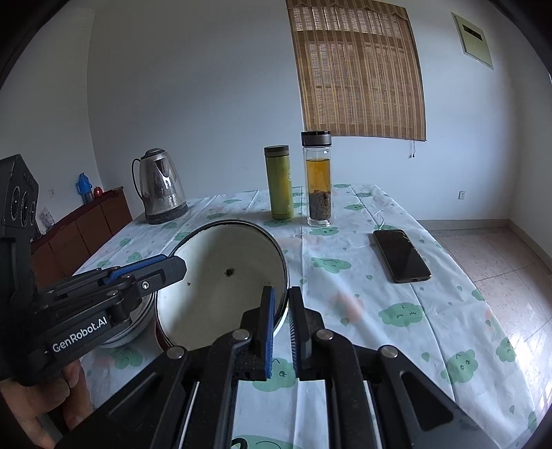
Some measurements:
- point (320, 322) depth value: 90 millimetres
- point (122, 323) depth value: 76 millimetres
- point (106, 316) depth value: 68 millimetres
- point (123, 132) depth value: 1661 millimetres
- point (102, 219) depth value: 1711 millimetres
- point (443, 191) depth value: 1657 millimetres
